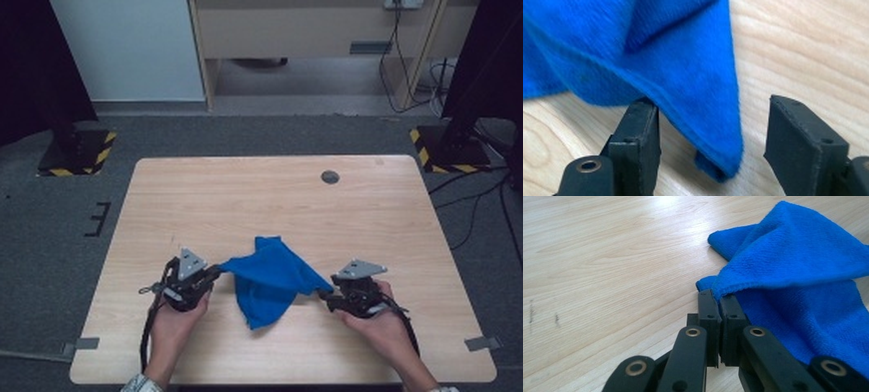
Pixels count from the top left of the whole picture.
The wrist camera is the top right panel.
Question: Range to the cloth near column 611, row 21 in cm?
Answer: About 11.1 centimetres.

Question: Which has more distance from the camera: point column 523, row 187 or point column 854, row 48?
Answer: Farther: point column 854, row 48

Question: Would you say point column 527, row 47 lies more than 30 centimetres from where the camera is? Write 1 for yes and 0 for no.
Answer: 0

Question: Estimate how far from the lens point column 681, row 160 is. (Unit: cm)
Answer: Somewhere near 12.0 centimetres.

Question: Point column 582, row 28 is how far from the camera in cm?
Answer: Point column 582, row 28 sits about 11.0 centimetres away.

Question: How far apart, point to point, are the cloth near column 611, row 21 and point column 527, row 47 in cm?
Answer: ~6.2 centimetres

